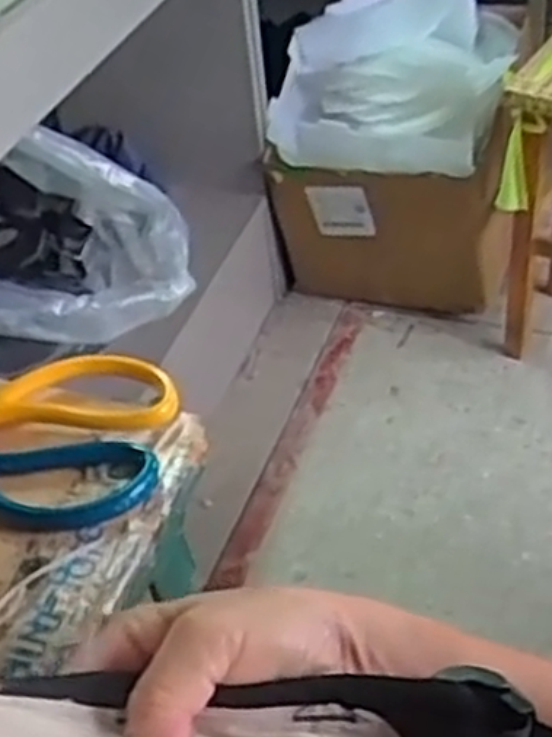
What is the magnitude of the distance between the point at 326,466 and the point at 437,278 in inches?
17.47

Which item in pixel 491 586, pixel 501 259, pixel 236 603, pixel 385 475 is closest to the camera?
pixel 236 603

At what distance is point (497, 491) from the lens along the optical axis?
1559 mm

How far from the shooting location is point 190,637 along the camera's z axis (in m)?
0.358

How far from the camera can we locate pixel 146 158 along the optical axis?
1.873 meters

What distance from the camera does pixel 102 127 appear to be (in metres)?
1.789

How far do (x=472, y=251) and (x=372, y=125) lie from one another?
0.894 ft

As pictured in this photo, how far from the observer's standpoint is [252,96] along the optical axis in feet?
6.130

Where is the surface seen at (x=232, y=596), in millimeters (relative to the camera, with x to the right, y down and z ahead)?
(-15, 81, 374)

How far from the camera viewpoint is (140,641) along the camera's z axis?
0.379 meters

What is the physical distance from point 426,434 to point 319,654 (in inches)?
50.32

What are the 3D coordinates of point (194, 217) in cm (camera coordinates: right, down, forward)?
(-13.4, -25.1, 179.5)

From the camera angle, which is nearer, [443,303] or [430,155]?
[430,155]

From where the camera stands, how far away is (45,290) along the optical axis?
1232 mm

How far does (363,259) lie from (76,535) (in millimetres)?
1416

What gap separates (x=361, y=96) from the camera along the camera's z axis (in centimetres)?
173.3

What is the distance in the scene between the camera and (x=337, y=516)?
1.542 meters

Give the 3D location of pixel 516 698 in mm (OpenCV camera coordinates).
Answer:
(84, 116, 360)

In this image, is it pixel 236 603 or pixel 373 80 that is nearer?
pixel 236 603

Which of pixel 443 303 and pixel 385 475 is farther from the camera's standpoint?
pixel 443 303

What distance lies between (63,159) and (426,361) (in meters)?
0.737

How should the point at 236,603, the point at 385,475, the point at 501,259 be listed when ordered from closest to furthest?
the point at 236,603
the point at 385,475
the point at 501,259

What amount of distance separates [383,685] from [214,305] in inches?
61.31
